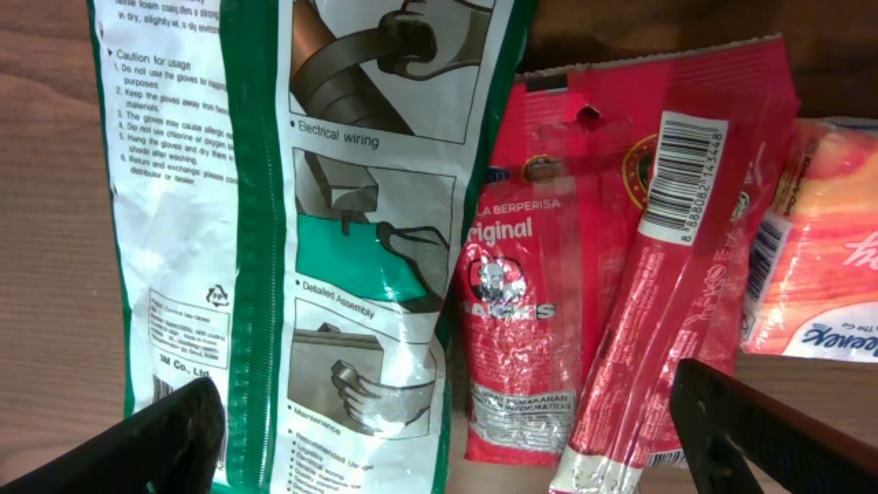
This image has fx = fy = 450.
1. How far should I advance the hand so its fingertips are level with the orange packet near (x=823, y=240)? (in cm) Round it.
In the gripper's forward direction, the gap from the tips to the orange packet near (x=823, y=240) measures 5 cm.
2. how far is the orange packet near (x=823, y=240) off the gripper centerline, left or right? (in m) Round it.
The side-to-side move that centers the gripper on the orange packet near (x=823, y=240) is 0.11 m to the right.
